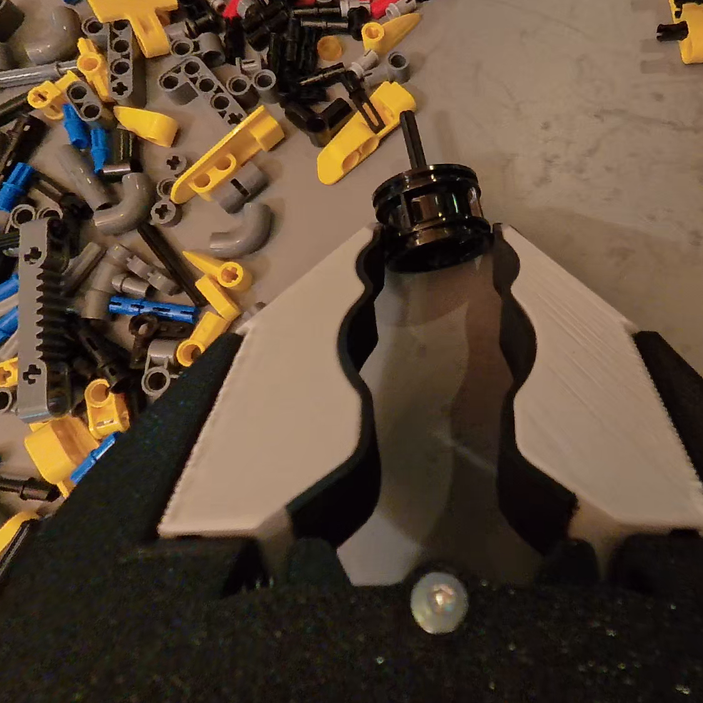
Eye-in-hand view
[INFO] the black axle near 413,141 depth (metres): 0.137
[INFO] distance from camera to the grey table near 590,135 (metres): 0.144
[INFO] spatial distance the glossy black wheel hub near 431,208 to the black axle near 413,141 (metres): 0.028
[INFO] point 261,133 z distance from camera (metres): 0.151
